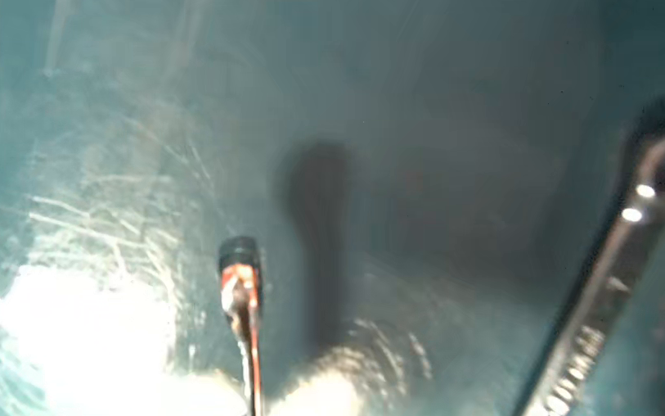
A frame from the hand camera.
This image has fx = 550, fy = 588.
Q: So how far away from us is the box floor seen at <75, 177> in this picture? [cm]
A: 9.7 cm
Q: how far away is the thin silver wrench seen at <249, 348> from the camera in this shot
[cm]
A: 10.7 cm
Q: Depth of the point at <420, 312> from the viewer? [cm]
A: 11.1 cm
Q: How far does the camera sit from the point at <411, 332>? [cm]
A: 11.2 cm
Q: I'd like the distance from the camera to the point at <171, 177>. [cm]
A: 9.9 cm
